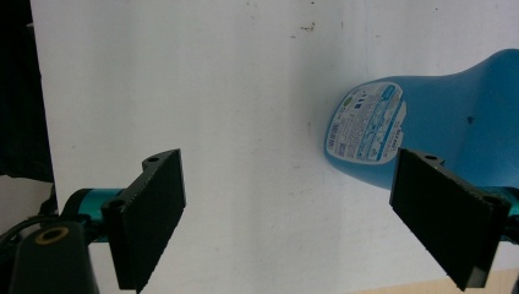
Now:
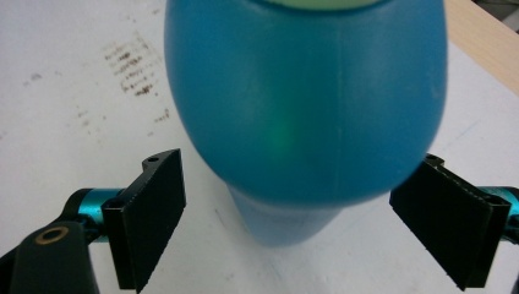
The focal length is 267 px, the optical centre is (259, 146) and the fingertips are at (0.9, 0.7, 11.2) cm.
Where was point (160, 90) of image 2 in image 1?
[317, 1]
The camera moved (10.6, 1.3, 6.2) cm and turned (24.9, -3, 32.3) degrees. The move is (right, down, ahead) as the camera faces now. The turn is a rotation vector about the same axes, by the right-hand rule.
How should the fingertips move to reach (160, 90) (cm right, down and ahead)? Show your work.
Same point in image 1: (317, 1)
Lens distortion: small
Without the rotation = (317, 1) rotated by (-24.9, 3, -32.3) degrees = (276, 113)
Shift in x = 276 − 160 = 116 px
Pixels from centre = 276 − 259 = 17 px
Depth = (focal length × move right − pixels from centre × move ahead) / shift = (267 × 10.6 − 17 × 6.2) / 116 = (2830.2 − 105.4) / 116 = 2724.8 / 116 = 23.5 cm
Right of the camera = (x − centre x) × depth / focal length = (160 − 259) × 23.5 / 267 = -8.7 cm
Down from the camera = (y − centre y) × depth / focal length = (90 − 146) × 23.5 / 267 = -4.9 cm
From the fingertips = (right, down, depth) − fingertips = (-8.7, -4.9, 23.5) − (0.9, 0.7, 11.2) = (-9.6, -5.6, 12.3) cm
Is that point where the fingertips would close? no
